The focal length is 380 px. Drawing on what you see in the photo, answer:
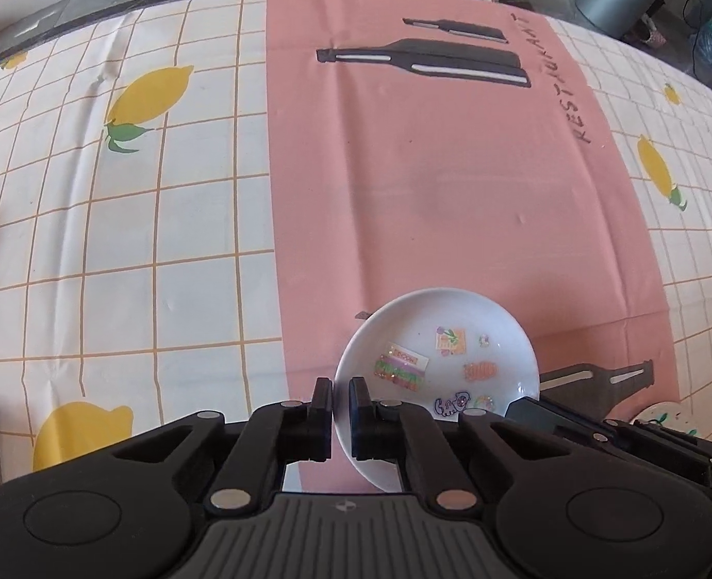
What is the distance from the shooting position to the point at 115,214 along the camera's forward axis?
199 mm

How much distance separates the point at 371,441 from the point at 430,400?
79 millimetres

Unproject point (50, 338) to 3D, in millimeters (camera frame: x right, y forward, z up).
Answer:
(-183, 176, -29)

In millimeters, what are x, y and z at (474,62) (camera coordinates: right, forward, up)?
(97, 264, 184)

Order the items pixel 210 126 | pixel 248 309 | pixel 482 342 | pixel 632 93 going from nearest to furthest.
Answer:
pixel 482 342 → pixel 248 309 → pixel 210 126 → pixel 632 93

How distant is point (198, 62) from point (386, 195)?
175 mm

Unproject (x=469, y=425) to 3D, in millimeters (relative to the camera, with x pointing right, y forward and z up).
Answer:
(29, 90, -34)

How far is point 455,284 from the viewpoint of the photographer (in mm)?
215

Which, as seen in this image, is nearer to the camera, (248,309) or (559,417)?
(559,417)

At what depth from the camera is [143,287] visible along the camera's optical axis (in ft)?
0.630

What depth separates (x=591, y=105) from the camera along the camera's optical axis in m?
0.276

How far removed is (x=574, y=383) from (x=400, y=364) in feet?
0.412

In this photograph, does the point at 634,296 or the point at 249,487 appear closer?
the point at 249,487

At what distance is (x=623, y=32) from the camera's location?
0.954 m

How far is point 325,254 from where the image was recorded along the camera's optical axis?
0.210m

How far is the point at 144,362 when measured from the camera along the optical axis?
7.19 inches

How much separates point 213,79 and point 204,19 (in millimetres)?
82

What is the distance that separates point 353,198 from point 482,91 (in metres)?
0.145

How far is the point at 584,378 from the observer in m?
0.212

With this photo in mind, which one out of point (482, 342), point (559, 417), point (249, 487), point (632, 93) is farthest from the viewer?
point (632, 93)

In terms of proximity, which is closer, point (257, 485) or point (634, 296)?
point (257, 485)

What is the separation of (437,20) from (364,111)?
0.142 m

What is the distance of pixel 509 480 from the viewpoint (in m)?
0.064
